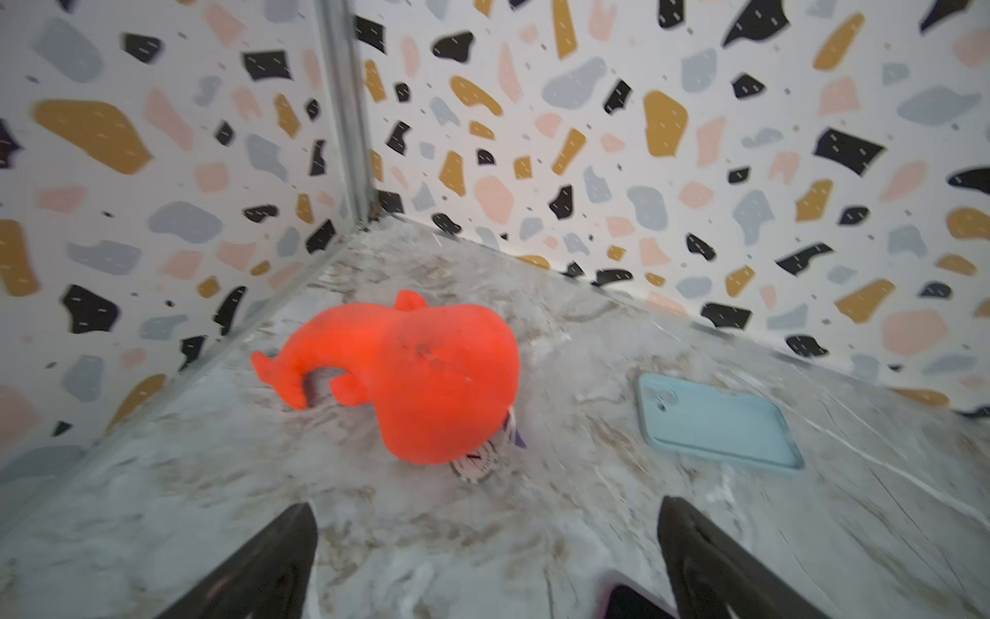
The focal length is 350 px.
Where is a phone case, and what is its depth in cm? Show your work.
Position in the image: (696, 420)
Edges: (638, 407), (791, 438)
Apparent span = √((791 − 638)² + (438 − 407)²) = 156 px
Real span ≈ 15.0 cm
Depth = focal length × real span ÷ apparent span = 350 × 15.0 ÷ 156 = 33.7 cm
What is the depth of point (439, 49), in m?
0.38
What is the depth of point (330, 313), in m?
0.30
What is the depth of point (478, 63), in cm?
37.8
